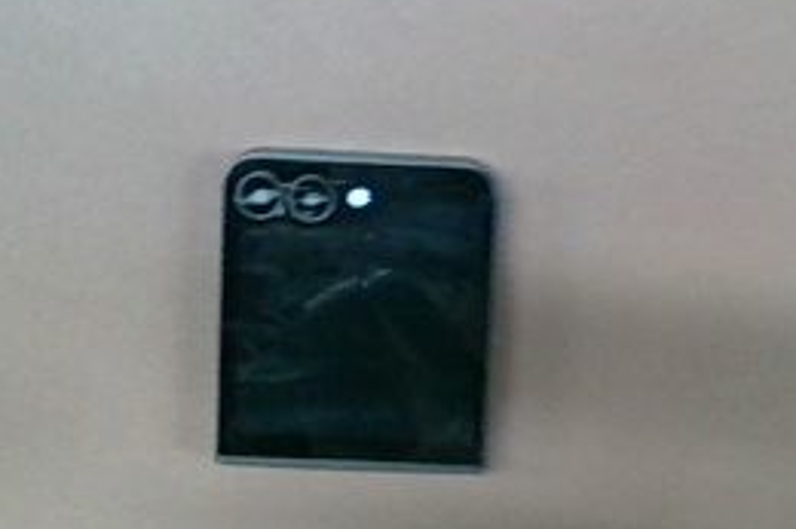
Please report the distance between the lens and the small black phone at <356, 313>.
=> 31.6 centimetres
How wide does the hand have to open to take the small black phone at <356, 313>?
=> 7.2 centimetres
